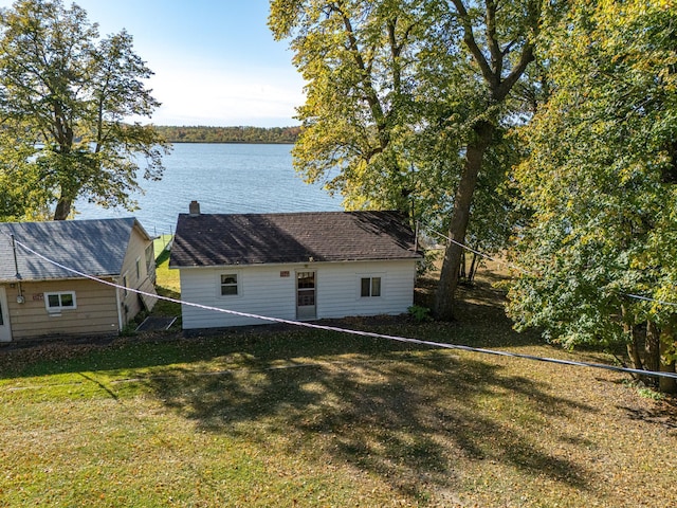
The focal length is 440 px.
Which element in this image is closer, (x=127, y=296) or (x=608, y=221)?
(x=608, y=221)

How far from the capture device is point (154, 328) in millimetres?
16391

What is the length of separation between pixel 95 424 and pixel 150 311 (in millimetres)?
9601

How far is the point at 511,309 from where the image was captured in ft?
40.4

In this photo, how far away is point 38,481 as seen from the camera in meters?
7.66

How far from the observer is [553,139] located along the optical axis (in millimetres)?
10742

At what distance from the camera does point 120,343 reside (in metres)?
14.6

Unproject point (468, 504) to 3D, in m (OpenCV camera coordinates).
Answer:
(2.15, 4.14, 7.27)

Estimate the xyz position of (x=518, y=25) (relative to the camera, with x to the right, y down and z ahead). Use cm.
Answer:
(613, -774, 1491)

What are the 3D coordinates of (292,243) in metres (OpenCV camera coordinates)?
(-1.79, -0.39, 17.08)

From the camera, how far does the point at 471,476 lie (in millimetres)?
7953

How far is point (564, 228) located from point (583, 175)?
1684 millimetres

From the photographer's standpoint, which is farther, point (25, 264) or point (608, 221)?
point (25, 264)

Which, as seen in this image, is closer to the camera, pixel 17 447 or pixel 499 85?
pixel 17 447

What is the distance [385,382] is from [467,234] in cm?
1085

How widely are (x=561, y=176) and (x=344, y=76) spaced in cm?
1041

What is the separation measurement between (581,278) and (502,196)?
9343 millimetres

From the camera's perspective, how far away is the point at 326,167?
2303cm

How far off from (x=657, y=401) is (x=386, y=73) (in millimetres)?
15106

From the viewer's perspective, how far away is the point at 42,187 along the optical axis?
71.7 feet

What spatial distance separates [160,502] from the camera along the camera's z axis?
7195mm

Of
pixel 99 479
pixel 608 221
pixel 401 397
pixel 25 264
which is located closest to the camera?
pixel 99 479

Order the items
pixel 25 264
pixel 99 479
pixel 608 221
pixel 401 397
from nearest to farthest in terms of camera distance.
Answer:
pixel 99 479, pixel 608 221, pixel 401 397, pixel 25 264
